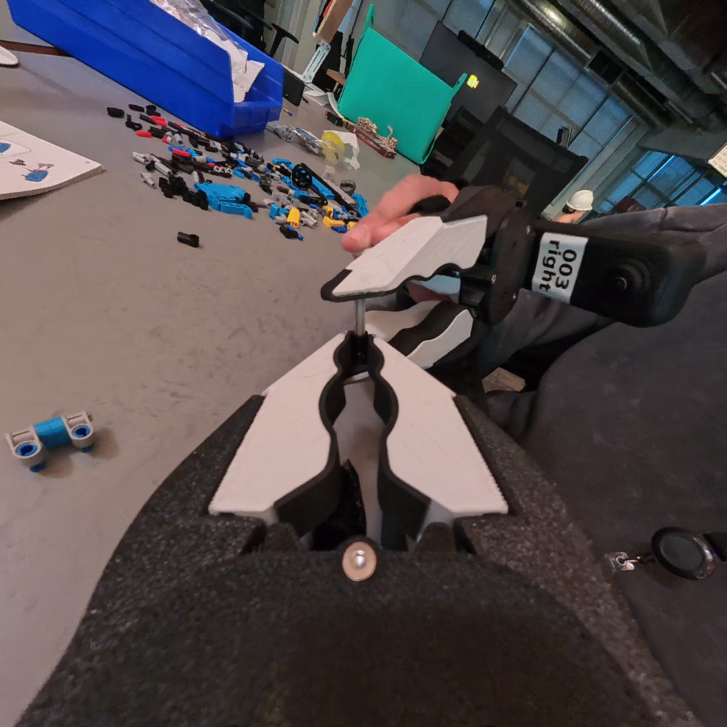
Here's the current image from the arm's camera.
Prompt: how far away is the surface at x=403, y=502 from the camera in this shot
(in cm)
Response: approx. 7.1 cm

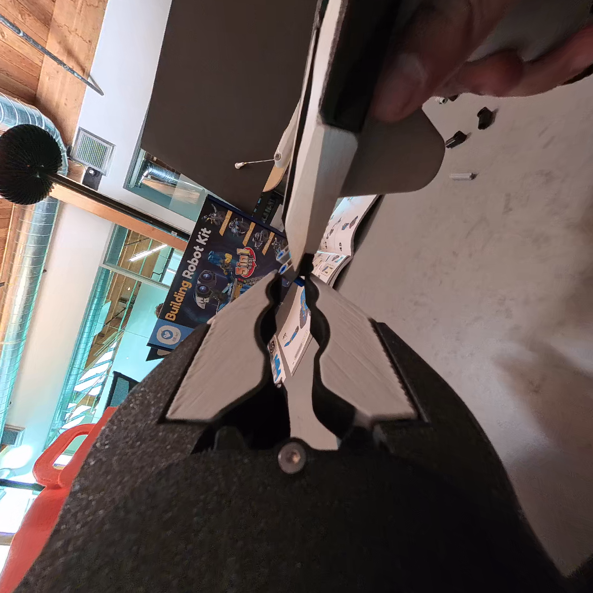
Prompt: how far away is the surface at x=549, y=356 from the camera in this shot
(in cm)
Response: approx. 11.2 cm

